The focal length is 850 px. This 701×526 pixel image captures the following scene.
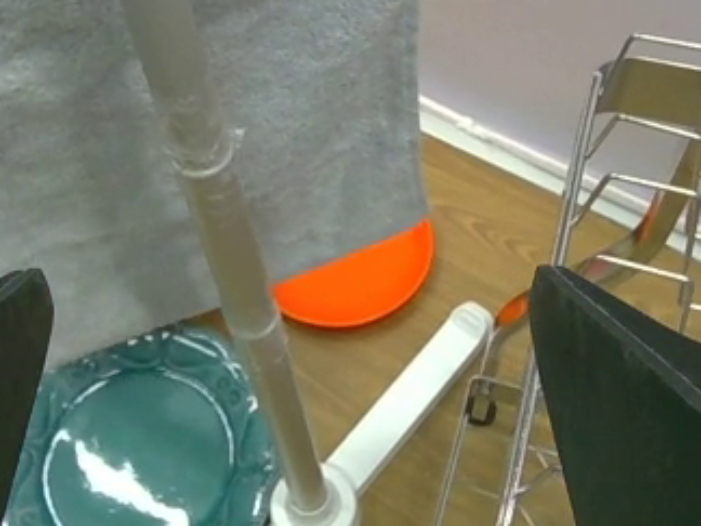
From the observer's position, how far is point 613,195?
72.4 cm

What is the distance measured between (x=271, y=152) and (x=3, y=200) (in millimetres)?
103

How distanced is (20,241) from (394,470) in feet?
1.162

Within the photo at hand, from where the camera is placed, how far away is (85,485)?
598 mm

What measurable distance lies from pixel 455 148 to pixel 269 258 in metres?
0.398

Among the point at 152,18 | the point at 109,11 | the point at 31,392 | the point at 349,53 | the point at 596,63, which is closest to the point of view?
the point at 31,392

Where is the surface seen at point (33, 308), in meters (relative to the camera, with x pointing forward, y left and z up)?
(0.142, 0.053, -0.008)

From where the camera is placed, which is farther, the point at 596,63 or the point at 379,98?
the point at 596,63

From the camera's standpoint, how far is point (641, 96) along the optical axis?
29.4 centimetres

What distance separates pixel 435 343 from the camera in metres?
0.635

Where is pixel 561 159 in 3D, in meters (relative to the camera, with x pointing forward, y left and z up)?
(0.741, -0.183, 0.091)

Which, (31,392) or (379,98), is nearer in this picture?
(31,392)

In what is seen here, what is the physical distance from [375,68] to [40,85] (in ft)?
0.421

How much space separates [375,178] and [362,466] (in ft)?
0.870

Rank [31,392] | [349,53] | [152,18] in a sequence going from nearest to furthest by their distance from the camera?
[31,392] → [152,18] → [349,53]

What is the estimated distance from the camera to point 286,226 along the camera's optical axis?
14.95 inches

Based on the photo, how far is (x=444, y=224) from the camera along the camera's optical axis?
712 mm

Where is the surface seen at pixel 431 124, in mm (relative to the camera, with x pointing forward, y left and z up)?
(771, -74, 127)

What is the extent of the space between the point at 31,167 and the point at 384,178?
0.524 feet

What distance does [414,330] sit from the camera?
662mm

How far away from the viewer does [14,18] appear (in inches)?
9.94

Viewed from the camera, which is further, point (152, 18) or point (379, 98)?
point (379, 98)

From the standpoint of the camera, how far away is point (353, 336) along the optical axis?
2.169 feet
